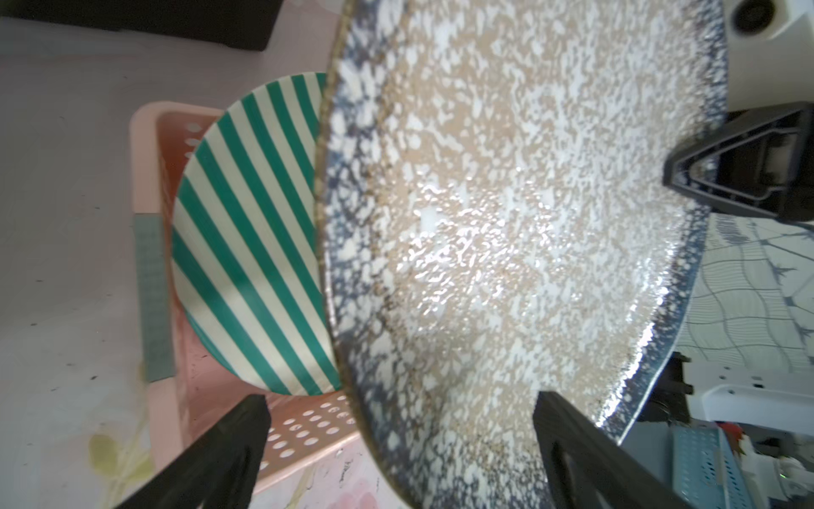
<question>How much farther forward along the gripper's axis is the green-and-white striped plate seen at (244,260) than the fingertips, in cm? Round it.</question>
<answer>11</answer>
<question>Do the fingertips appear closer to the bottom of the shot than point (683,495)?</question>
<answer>No</answer>
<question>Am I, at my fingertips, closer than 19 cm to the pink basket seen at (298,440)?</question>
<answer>Yes</answer>
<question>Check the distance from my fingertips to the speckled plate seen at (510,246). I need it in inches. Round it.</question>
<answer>3</answer>
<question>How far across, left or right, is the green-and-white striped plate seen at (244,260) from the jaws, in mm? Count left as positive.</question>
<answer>111</answer>
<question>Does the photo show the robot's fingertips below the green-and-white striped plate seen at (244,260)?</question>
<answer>Yes</answer>
